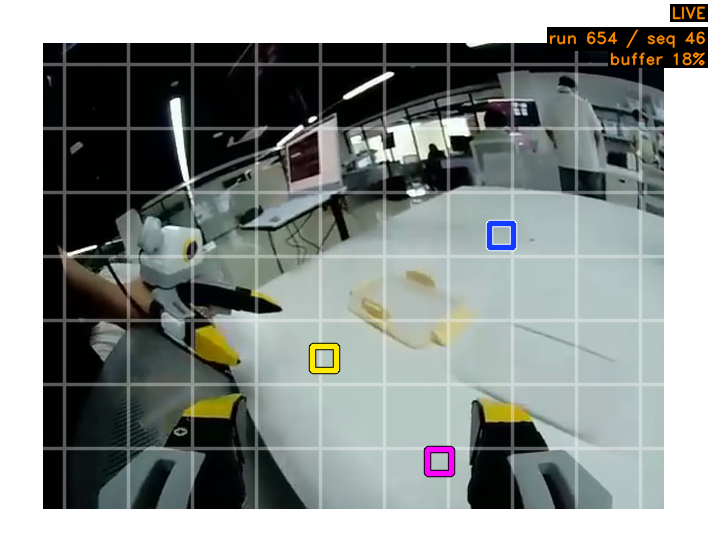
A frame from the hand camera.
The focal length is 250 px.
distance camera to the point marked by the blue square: 495 mm.
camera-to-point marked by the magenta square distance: 153 mm.
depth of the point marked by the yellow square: 313 mm.
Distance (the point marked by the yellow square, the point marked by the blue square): 467 mm.
